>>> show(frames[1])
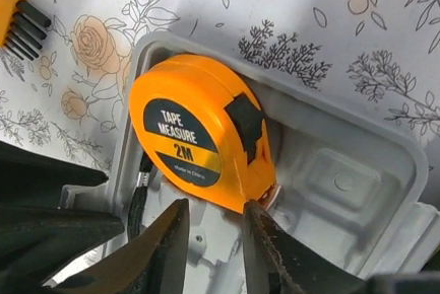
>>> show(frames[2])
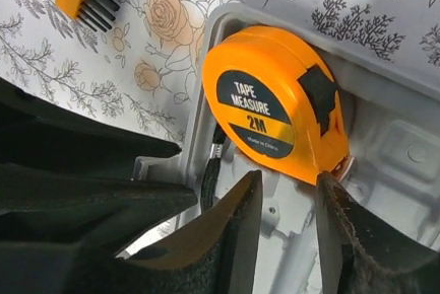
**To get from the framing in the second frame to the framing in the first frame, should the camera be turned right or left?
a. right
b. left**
a.

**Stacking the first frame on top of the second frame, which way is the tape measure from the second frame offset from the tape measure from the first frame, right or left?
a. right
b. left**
a.

